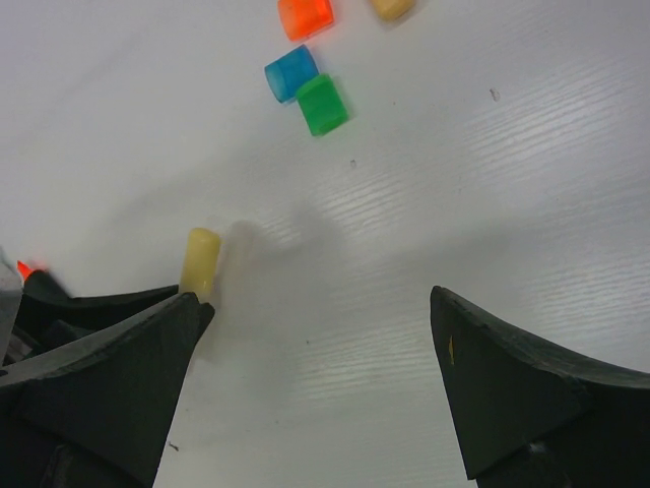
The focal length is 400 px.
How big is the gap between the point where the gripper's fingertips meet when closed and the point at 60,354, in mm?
81

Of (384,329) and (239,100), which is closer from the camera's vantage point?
(384,329)

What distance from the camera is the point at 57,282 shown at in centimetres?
38.2

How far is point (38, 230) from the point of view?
38.4 centimetres

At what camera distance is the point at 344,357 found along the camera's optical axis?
280 millimetres

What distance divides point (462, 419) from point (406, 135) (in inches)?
7.06

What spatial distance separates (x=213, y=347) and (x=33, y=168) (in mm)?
251

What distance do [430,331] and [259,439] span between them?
165 mm

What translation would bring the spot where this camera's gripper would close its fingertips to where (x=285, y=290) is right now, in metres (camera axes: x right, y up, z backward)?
(-0.025, -0.012, -0.142)

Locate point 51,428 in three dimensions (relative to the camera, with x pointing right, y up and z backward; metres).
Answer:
(-0.049, -0.032, -0.070)

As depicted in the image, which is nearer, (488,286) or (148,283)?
(488,286)

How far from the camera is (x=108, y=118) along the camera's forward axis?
0.34m

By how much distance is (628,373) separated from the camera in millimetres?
71

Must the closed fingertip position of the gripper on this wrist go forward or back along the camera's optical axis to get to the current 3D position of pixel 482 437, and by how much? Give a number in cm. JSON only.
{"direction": "back", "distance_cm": 5.0}

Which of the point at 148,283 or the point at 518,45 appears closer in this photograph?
the point at 518,45

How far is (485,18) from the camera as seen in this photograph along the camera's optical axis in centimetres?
22.5

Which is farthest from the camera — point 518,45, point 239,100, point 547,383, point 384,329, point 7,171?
point 7,171

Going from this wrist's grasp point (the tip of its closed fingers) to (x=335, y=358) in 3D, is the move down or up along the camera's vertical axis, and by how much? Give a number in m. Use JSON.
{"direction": "down", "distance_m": 0.059}

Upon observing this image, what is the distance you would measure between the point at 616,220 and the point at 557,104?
70 mm

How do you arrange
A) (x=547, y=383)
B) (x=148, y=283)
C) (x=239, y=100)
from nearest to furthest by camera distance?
1. (x=547, y=383)
2. (x=239, y=100)
3. (x=148, y=283)

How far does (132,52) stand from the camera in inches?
12.59

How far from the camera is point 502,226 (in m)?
0.23

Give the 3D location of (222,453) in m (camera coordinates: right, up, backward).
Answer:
(-0.086, -0.172, -0.330)

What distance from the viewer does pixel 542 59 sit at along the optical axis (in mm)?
217

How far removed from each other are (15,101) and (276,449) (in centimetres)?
39.7

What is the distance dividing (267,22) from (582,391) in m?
0.29

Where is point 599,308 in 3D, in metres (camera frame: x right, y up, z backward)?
(0.151, -0.034, -0.220)
